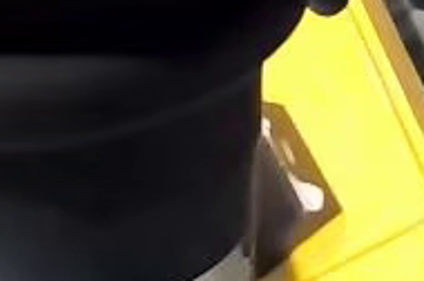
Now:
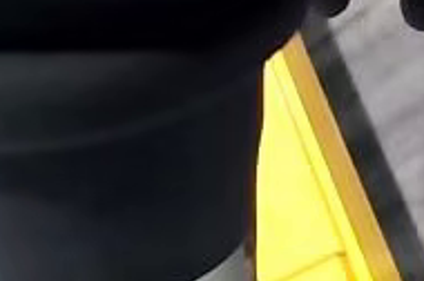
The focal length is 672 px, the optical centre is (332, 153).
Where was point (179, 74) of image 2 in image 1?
on the gripper
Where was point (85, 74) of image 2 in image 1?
on the gripper
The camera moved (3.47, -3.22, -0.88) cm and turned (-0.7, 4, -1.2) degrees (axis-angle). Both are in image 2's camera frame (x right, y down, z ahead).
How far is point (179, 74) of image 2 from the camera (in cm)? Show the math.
In image 1: it moves with the camera, so can't triangulate
Depth by eye ~ 5.4 cm
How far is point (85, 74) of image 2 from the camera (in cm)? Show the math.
In image 1: it moves with the camera, so can't triangulate
Depth by eye ~ 5.1 cm
